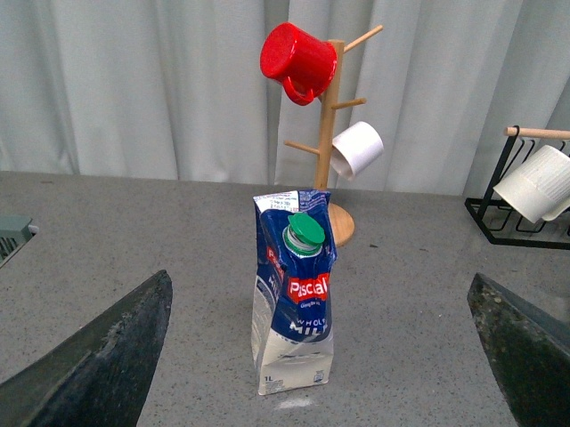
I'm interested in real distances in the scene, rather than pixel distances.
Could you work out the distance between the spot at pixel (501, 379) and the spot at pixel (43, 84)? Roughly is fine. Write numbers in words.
eighty centimetres
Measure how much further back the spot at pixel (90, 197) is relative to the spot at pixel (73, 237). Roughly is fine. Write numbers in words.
ten centimetres
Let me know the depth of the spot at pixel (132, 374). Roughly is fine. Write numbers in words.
eight centimetres
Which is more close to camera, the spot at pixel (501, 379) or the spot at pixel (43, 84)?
the spot at pixel (501, 379)
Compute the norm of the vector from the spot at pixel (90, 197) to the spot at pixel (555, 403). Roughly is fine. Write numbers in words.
seventy-two centimetres
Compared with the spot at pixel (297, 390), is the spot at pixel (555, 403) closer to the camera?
yes
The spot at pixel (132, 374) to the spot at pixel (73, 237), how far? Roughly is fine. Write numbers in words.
fifty-six centimetres
